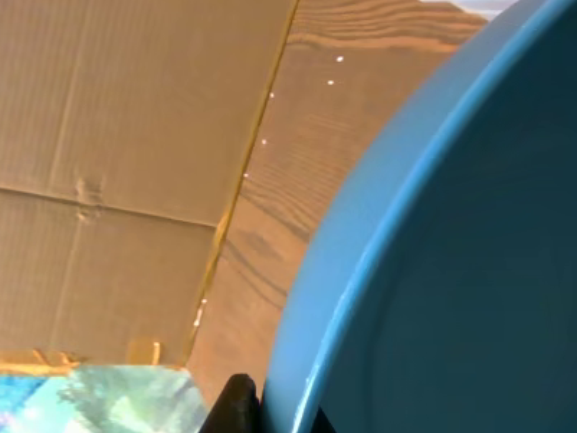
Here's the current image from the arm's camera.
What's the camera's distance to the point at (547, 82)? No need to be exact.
Roughly 10cm from the viewpoint.
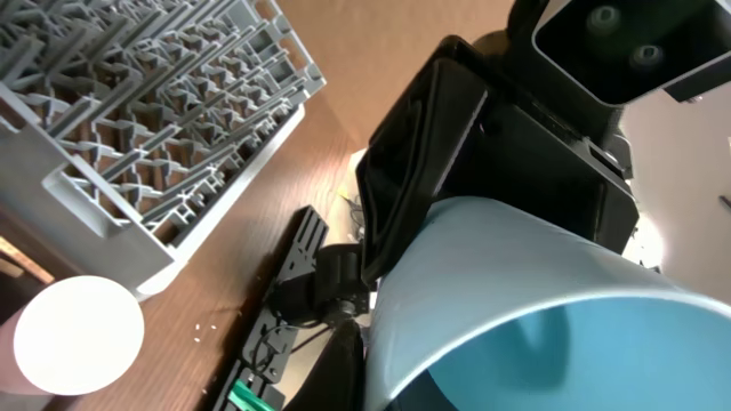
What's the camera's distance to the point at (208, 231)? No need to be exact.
Roughly 44cm from the viewpoint.
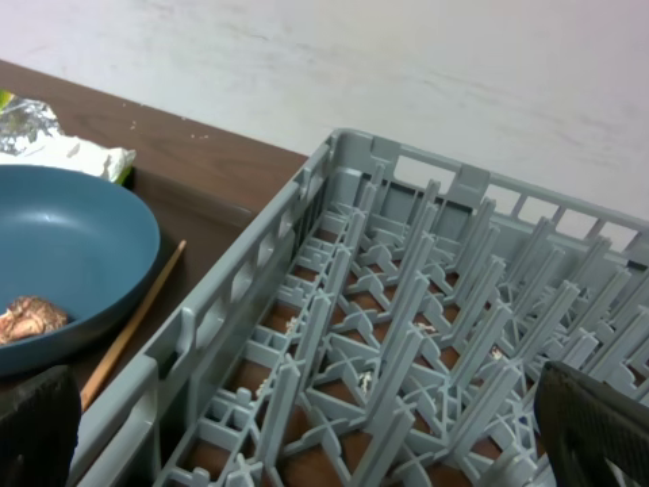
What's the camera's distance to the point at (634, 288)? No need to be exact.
Roughly 45cm from the viewpoint.
